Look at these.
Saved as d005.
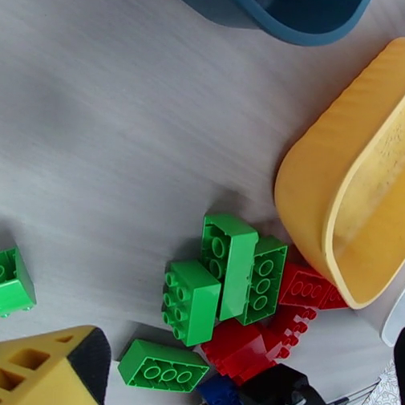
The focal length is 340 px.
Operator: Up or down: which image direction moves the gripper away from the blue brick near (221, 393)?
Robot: up
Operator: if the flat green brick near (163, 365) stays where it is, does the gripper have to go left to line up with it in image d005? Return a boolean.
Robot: true
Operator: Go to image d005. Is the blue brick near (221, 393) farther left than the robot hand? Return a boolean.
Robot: true
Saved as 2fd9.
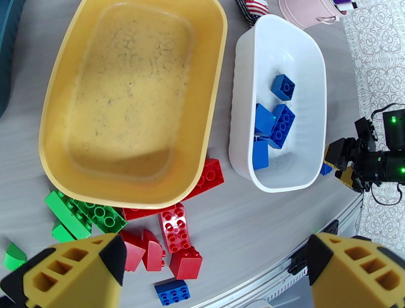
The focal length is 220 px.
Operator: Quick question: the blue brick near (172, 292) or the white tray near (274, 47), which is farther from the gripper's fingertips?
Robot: white tray
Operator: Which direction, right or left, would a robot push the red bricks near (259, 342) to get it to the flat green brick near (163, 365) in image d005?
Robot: left
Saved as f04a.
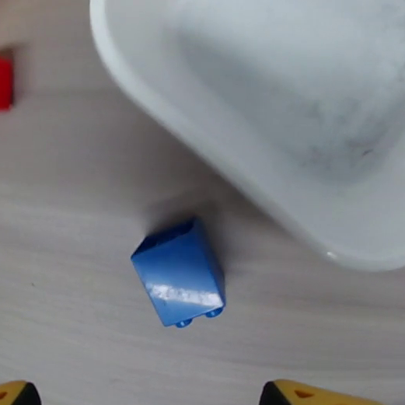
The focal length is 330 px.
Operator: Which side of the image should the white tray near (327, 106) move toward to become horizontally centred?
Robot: left
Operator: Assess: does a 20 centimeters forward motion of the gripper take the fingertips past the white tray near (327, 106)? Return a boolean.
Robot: true
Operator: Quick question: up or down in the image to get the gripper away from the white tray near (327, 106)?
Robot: down
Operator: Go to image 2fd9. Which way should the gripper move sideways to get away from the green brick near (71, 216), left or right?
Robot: right
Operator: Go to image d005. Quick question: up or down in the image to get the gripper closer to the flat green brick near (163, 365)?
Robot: down
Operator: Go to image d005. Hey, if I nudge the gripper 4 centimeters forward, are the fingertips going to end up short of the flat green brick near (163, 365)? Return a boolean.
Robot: true
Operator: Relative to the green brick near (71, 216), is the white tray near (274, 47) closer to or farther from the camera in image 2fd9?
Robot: farther
